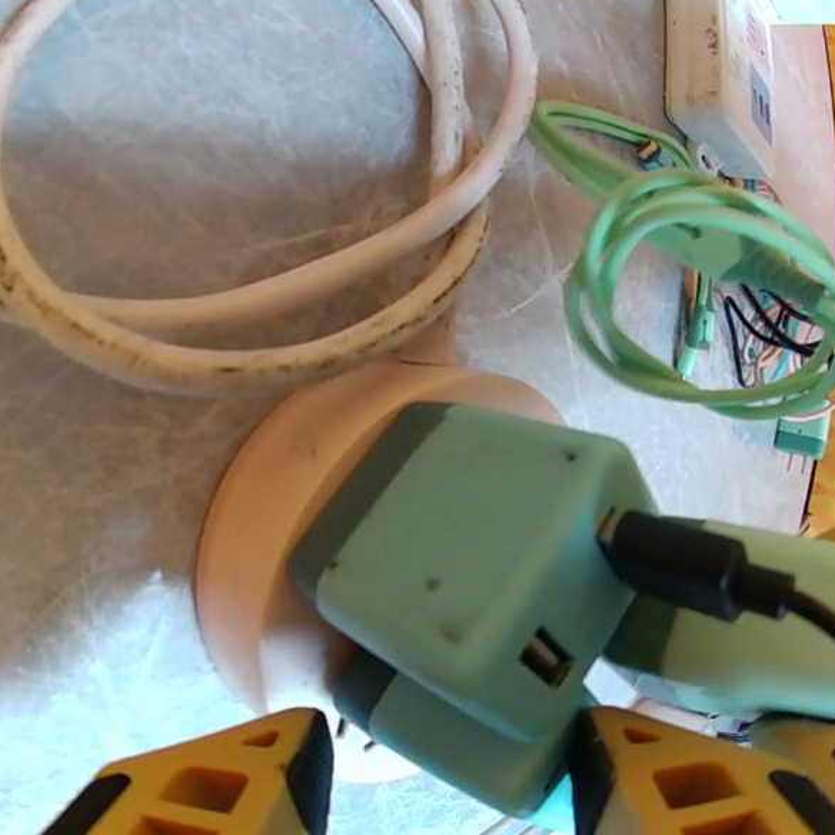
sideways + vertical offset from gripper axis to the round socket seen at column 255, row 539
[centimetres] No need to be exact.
left by 3 centimetres and up by 2 centimetres

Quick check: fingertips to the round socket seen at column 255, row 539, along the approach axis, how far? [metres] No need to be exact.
0.02 metres

